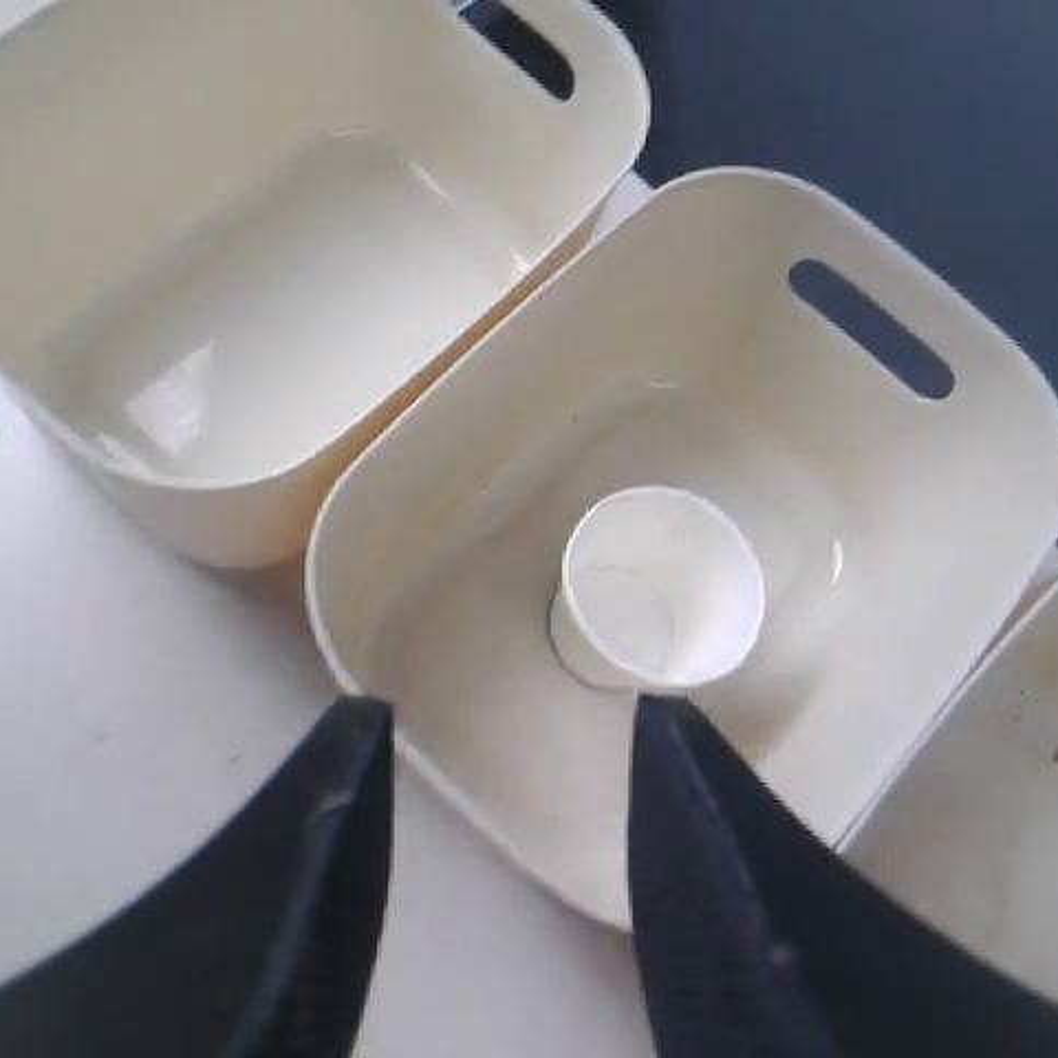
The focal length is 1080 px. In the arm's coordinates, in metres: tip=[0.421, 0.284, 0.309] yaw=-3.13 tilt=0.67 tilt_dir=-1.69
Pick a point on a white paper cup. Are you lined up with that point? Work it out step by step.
White paper cup: pixel (662, 596)
Where the gripper would land if lowered vertically: (412, 808)
Offset right in the image ≈ 0.104 m
Offset up in the image ≈ 0.091 m
Image right, in the arm's axes = (cos(yaw), sin(yaw)) = (cos(-3.13), sin(-3.13)) = (-1.000, -0.012)
Image up, in the arm's axes = (-sin(yaw), cos(yaw)) = (0.012, -1.000)
Move = offset right × image right + offset up × image up = 0.104 × (-1.000, -0.012) + 0.091 × (0.012, -1.000) = (-0.103, -0.092) m
Goal = tip + move = (0.421, 0.284) + (-0.103, -0.092) = (0.318, 0.192) m
Distance to move = √((-0.103)² + (-0.092)²) = 0.138 m
Lined up (within 0.02 m)? 0.138 ≥ 0.02, so no
